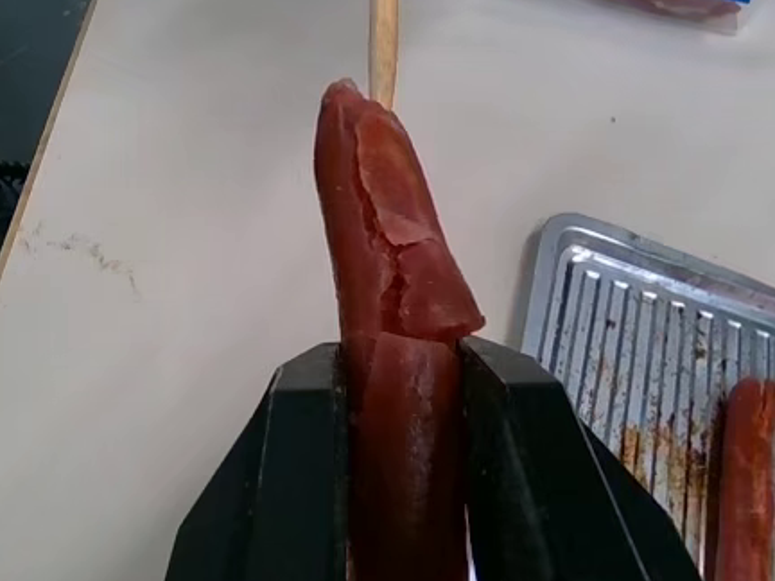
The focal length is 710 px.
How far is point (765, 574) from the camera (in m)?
0.231
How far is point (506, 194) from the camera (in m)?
0.318
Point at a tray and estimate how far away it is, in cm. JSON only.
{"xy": [646, 329], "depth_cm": 28.6}
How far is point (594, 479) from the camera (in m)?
0.066
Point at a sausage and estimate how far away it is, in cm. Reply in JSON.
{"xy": [745, 549], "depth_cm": 23.4}
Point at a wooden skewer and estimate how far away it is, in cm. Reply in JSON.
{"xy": [390, 17], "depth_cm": 13.3}
